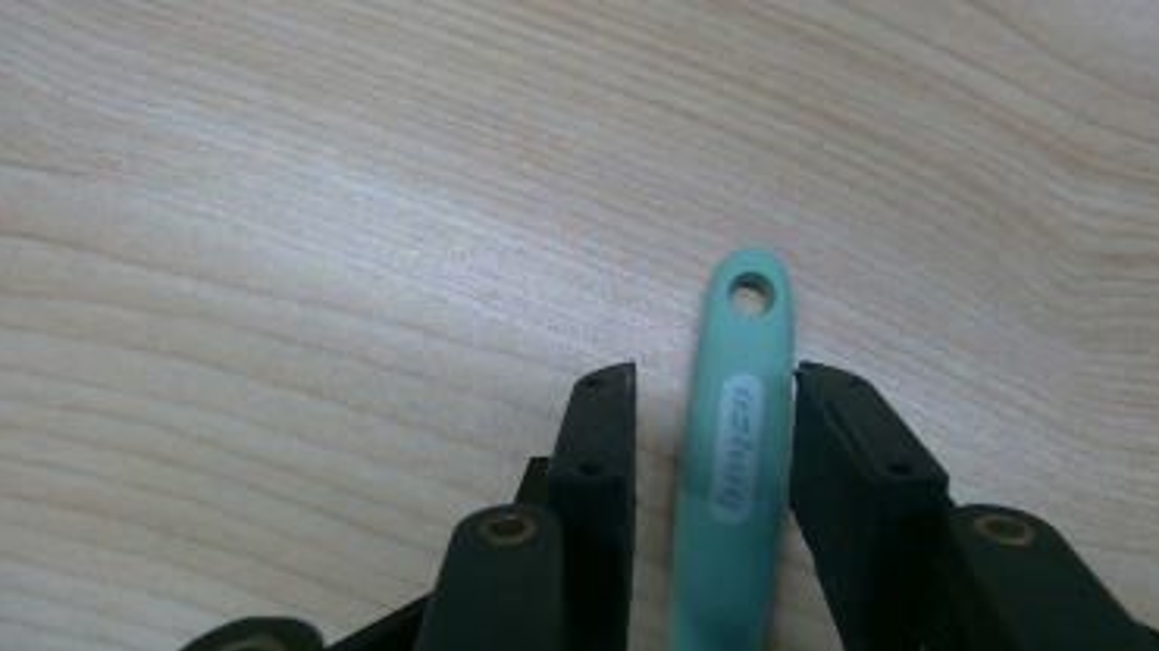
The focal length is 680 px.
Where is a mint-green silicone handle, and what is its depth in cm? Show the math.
Pixel: (737, 433)
Endpoints: (677, 496), (780, 506)
Size in pixels = sqrt((780 - 677)^2 + (506 - 496)^2) = 103 px
Physical size: about 1.5 cm
Distance = focal length * physical size / size in pixels = 680 * 1.5 / 103 = 9.9 cm
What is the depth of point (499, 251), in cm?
12.4
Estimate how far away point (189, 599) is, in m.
0.12
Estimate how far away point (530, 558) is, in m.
0.06
